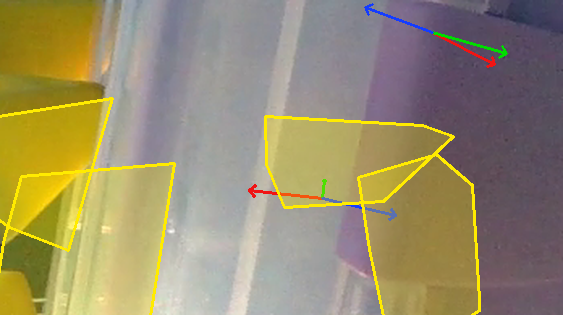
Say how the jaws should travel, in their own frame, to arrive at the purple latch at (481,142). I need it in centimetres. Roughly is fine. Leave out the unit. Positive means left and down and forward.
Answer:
(-2, -2, +2)
